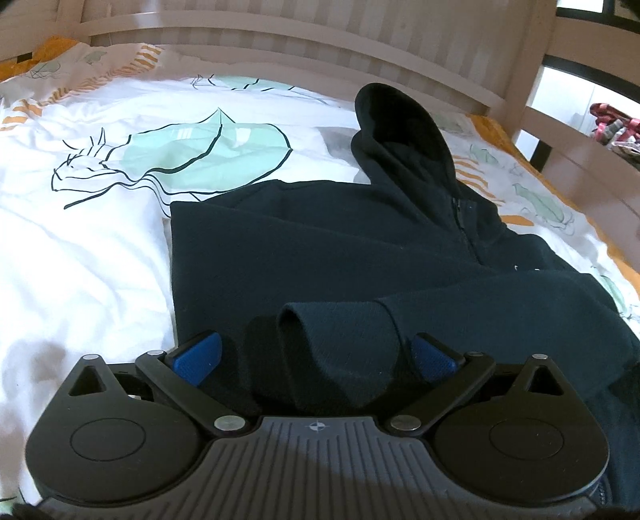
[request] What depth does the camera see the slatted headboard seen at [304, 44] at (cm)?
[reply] Depth: 82.4 centimetres.
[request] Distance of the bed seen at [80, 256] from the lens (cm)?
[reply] It's 13.7 centimetres away.
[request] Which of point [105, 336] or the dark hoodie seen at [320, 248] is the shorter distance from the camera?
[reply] Point [105, 336] is the nearer one.
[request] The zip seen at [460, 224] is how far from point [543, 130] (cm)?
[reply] roughly 96.9 centimetres
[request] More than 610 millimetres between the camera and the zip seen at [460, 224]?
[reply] no
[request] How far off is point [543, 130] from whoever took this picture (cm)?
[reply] About 75.9 centimetres from the camera.
